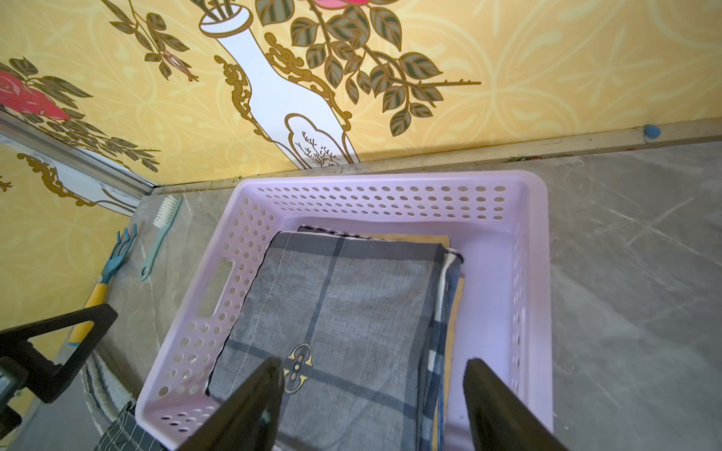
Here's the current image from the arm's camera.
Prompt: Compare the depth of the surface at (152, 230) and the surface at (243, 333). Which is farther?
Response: surface at (152, 230)

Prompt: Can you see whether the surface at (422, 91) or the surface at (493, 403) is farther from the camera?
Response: surface at (422, 91)

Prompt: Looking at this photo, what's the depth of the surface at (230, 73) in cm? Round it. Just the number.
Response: 30

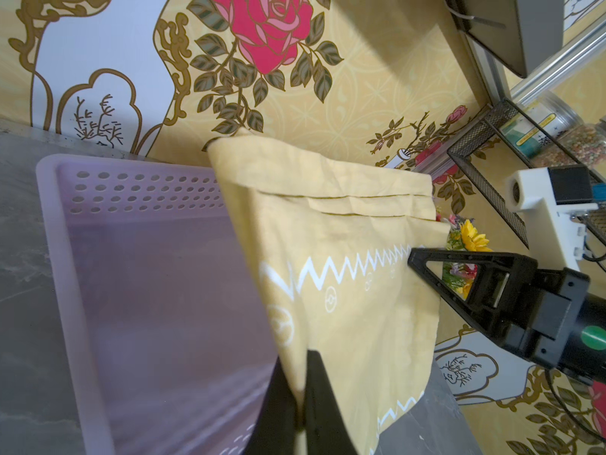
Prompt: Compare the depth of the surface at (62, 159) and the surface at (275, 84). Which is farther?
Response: surface at (275, 84)

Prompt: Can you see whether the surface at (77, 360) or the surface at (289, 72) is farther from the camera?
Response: surface at (289, 72)

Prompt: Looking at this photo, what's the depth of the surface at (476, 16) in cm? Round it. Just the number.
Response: 29

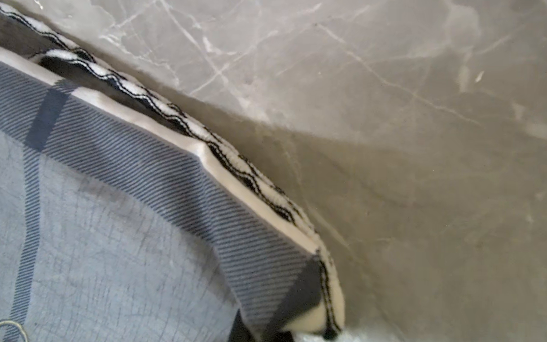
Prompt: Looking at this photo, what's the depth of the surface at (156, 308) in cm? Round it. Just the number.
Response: 11

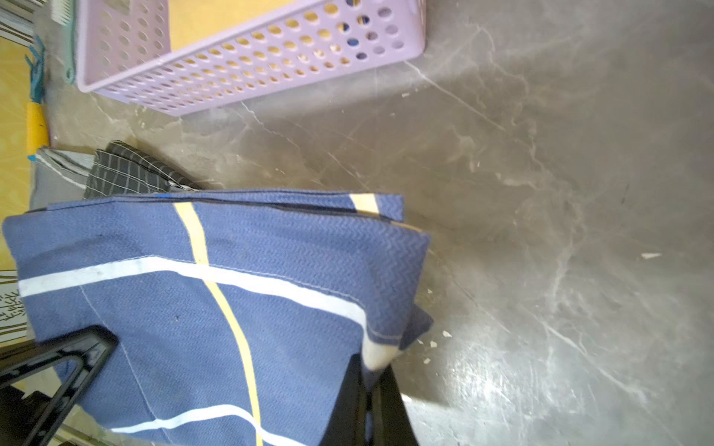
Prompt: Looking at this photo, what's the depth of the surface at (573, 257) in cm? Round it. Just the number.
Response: 16

